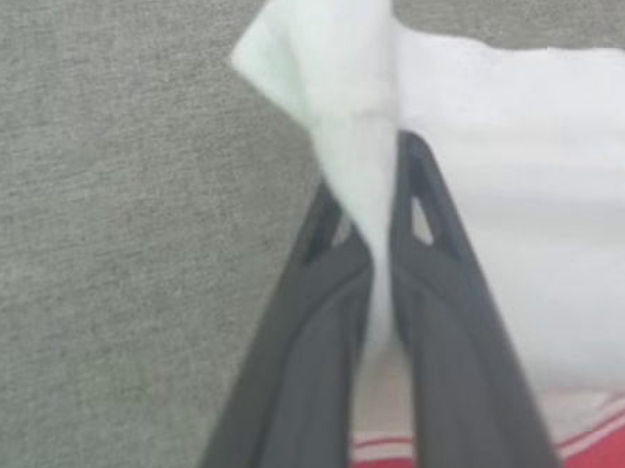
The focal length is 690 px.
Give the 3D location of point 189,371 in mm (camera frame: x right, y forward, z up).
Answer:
(-29, 184, -33)

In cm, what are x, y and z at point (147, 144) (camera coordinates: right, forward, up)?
(-4.5, 19.4, 2.5)

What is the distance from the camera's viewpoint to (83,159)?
0.19 meters

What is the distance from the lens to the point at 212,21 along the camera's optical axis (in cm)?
20.2

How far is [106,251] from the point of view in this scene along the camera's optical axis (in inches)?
7.39

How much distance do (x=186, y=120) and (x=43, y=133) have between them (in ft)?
0.12

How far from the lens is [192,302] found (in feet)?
0.61

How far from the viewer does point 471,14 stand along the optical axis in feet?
0.68

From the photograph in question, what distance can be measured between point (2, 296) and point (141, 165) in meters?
0.04

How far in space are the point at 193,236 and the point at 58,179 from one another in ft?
0.12

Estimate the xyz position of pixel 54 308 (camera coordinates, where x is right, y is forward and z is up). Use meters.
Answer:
(-0.062, 0.185, -0.017)

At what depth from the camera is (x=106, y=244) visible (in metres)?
0.19

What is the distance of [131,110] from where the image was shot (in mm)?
195

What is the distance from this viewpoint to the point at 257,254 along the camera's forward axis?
18.9cm

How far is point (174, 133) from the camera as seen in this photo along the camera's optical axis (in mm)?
195
